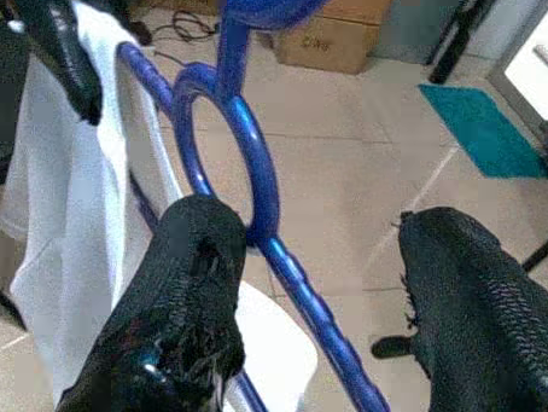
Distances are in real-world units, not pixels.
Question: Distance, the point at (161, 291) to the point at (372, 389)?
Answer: 5.5 cm

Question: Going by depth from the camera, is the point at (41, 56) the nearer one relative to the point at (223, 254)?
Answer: no

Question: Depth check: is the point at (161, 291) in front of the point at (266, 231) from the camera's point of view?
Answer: yes

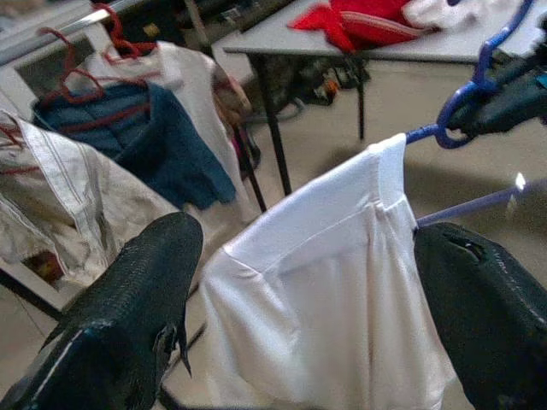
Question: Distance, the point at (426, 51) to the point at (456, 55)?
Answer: 6.1 cm

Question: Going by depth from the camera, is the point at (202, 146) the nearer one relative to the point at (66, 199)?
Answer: no

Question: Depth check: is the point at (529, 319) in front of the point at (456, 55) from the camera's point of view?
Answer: yes

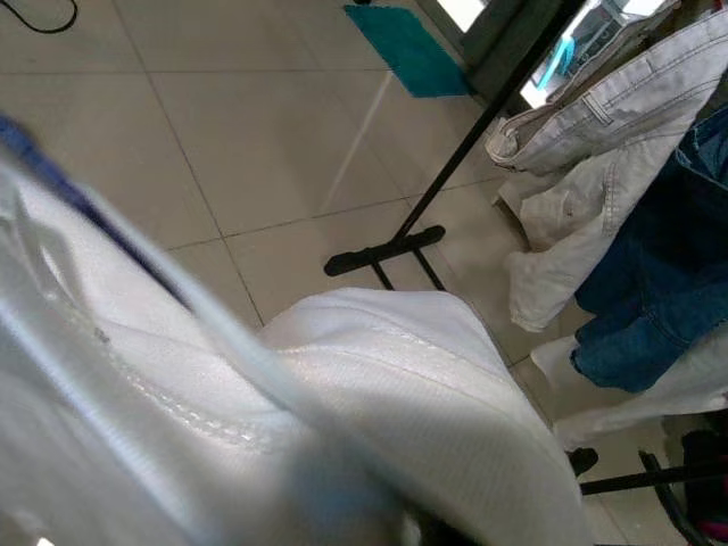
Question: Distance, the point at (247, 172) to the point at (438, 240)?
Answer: 51.6 cm

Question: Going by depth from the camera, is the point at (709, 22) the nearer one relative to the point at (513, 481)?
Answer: no

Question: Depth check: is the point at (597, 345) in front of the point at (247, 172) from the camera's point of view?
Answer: yes

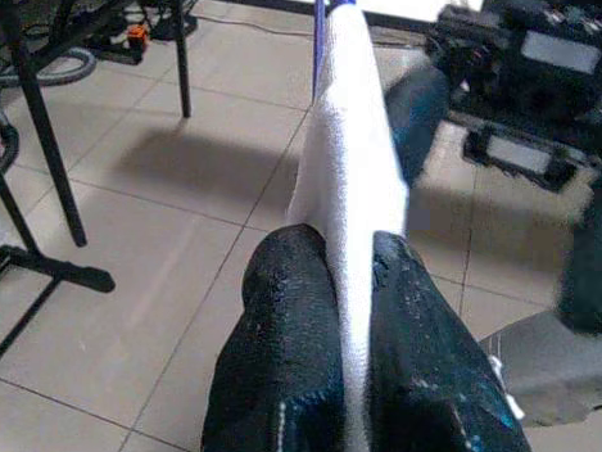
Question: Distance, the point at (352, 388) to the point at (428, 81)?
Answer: 11.0 cm

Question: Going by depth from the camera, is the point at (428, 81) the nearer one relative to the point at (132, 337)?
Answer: yes

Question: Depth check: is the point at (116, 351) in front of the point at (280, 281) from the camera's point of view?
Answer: no

